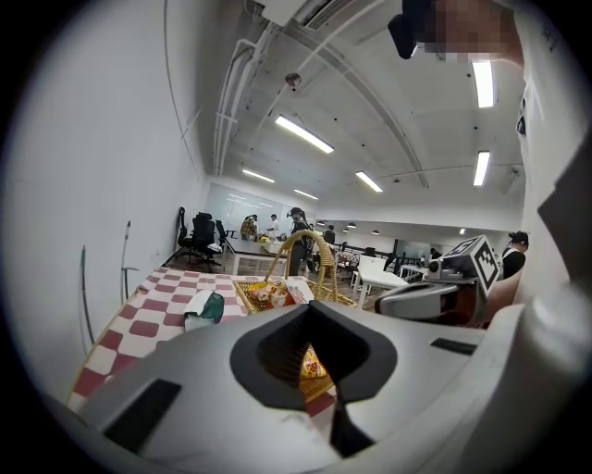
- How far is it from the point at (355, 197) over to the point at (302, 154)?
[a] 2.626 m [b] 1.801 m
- a
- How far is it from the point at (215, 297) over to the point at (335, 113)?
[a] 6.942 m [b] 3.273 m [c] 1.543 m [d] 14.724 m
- b
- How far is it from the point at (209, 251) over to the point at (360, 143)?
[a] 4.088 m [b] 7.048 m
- a
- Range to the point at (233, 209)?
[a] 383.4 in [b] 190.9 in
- b
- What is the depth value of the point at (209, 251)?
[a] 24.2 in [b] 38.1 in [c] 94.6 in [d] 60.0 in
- c
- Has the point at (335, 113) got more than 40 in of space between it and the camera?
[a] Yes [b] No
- a
